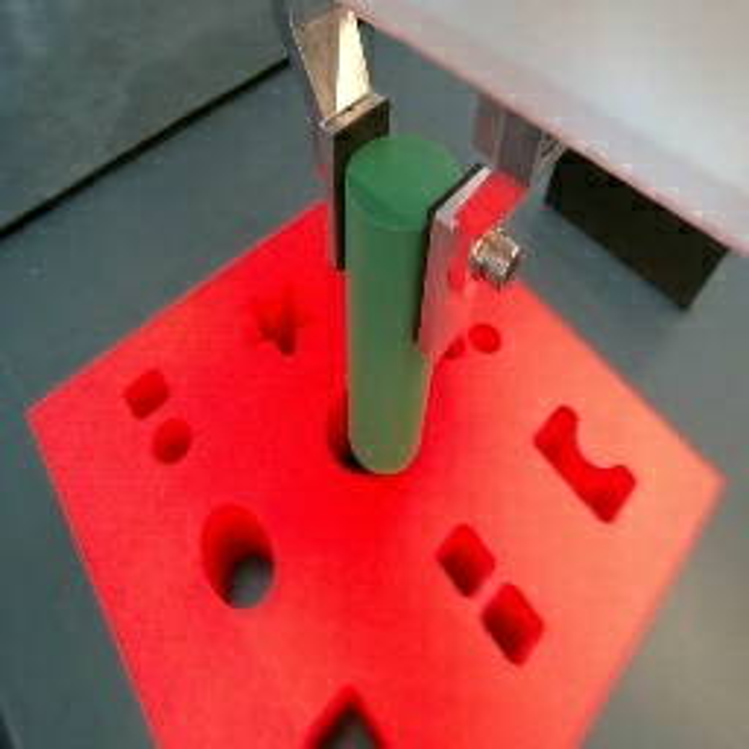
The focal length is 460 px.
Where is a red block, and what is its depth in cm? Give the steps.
Pixel: (495, 589)
Edges: (140, 692), (599, 364)
Apparent size = sqrt((599 - 140)^2 + (692 - 364)^2) = 564 px
Real size ≈ 22.9 cm
Depth = focal length * real size / apparent size = 460 * 22.9 / 564 = 18.7 cm
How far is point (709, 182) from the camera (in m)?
0.061
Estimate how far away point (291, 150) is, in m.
0.378
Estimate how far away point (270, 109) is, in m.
0.400
